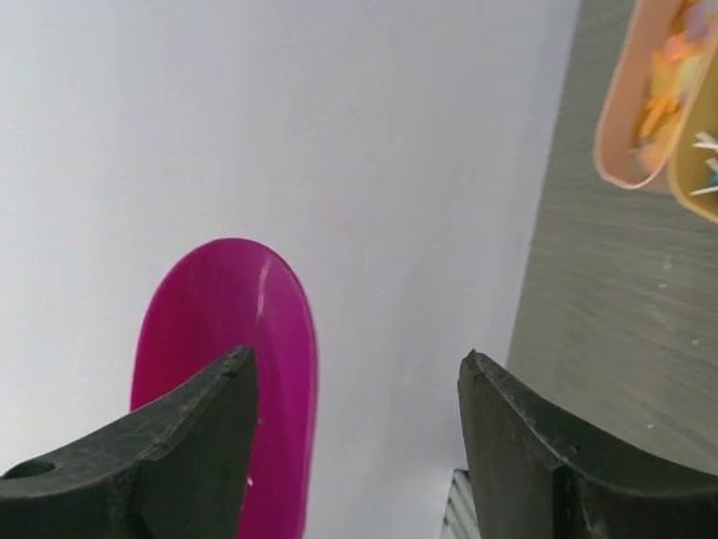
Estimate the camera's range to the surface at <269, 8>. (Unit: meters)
0.664 m
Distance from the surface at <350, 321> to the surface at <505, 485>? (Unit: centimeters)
64.3 cm
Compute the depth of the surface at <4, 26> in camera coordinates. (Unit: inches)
24.8 in
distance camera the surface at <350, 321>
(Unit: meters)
0.740 m
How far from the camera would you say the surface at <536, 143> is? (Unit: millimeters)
727 mm
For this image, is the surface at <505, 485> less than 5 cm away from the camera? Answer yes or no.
no
